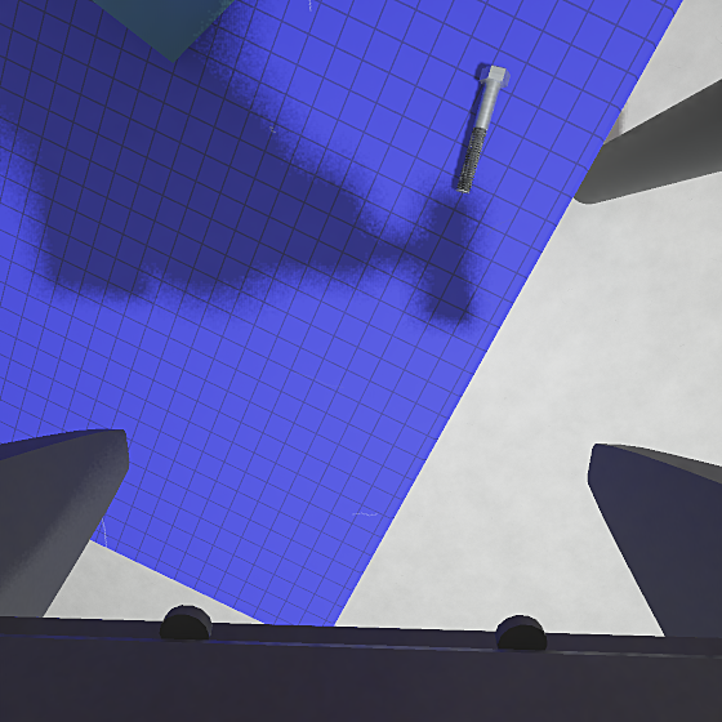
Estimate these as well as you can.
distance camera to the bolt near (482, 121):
147 mm
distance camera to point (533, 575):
1068 mm
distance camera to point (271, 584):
204 mm
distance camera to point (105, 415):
193 mm
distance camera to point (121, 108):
165 mm
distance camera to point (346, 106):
157 mm
